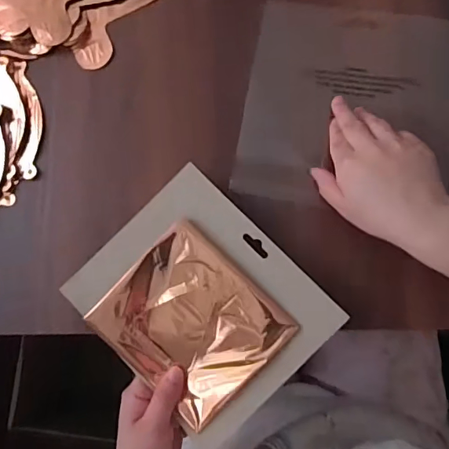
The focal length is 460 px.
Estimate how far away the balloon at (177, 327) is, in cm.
39.6
